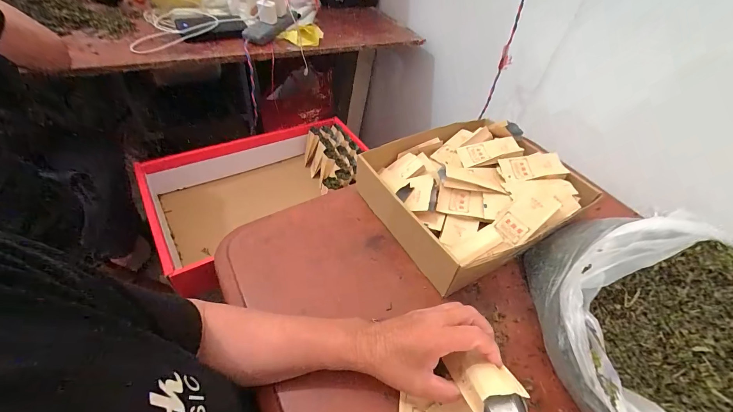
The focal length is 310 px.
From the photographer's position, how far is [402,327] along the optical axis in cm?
32.8

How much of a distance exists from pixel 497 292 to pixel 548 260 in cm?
8.4

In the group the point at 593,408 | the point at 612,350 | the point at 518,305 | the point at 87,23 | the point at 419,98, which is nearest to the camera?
the point at 593,408

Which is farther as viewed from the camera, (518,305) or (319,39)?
(319,39)

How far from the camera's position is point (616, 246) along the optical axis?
0.34 metres

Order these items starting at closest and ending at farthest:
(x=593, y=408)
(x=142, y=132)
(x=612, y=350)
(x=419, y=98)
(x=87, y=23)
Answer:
(x=593, y=408) → (x=612, y=350) → (x=87, y=23) → (x=142, y=132) → (x=419, y=98)

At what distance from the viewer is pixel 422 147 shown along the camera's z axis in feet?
2.02

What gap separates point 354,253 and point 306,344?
17.6 cm

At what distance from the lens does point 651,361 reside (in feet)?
1.09

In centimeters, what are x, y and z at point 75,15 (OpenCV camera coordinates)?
(-62.2, -40.8, 66.4)

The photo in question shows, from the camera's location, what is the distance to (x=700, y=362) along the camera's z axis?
32.0 centimetres

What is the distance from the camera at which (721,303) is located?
0.34 meters

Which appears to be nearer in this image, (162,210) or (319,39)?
(162,210)

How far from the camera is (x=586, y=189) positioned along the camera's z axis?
515mm

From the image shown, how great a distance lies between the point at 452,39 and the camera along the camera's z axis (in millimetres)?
1366

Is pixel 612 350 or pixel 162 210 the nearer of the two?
pixel 612 350

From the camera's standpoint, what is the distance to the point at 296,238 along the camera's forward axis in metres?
0.51

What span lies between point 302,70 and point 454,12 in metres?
0.72

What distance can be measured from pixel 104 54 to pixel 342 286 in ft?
2.19

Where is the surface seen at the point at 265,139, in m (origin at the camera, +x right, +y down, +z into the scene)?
(-0.261, -0.172, 0.806)

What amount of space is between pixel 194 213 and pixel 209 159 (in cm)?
13.8

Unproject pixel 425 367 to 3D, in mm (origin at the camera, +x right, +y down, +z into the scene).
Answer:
(58, 158, 303)

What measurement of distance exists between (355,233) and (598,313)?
0.34 metres
